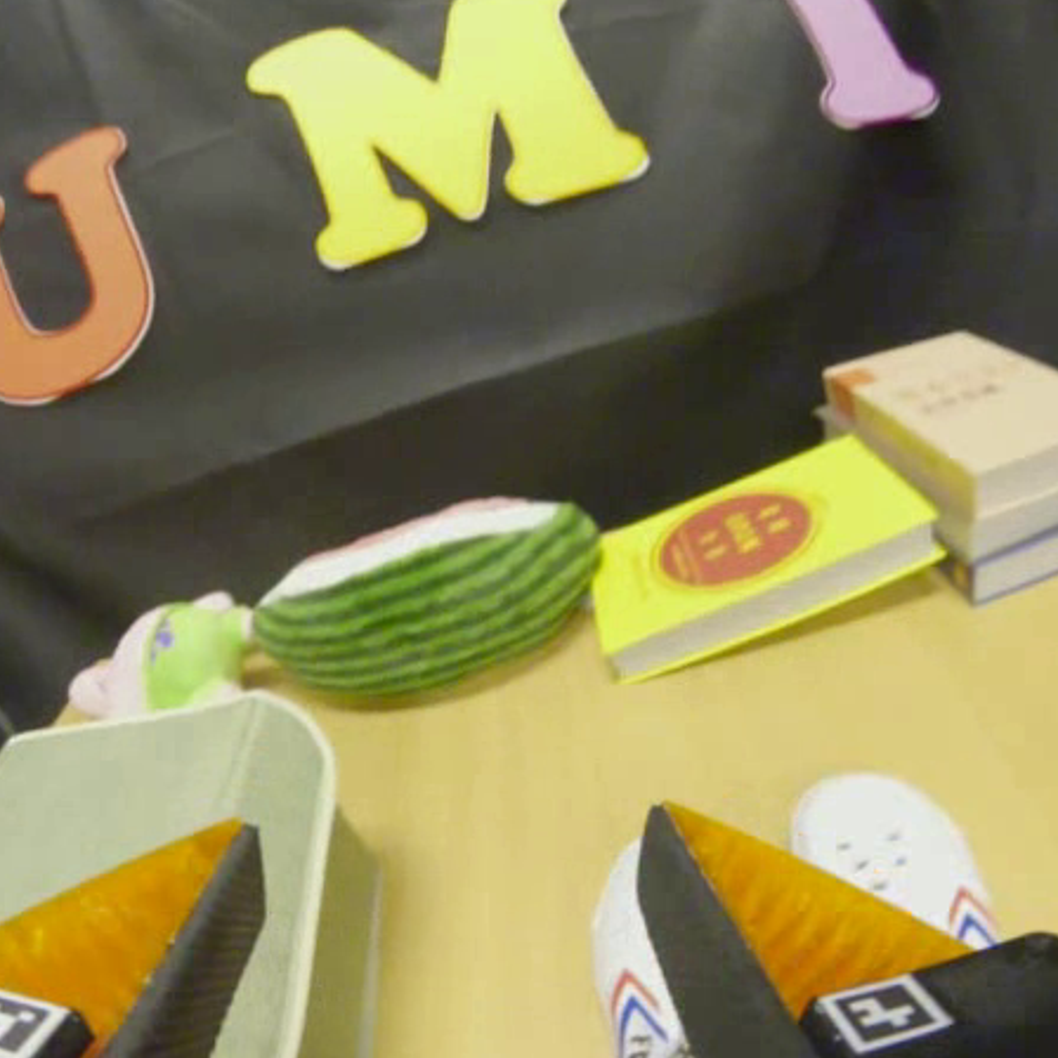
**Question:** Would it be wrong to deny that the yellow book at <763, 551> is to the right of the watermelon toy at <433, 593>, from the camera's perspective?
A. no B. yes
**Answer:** B

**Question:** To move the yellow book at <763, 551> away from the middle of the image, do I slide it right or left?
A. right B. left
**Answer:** A

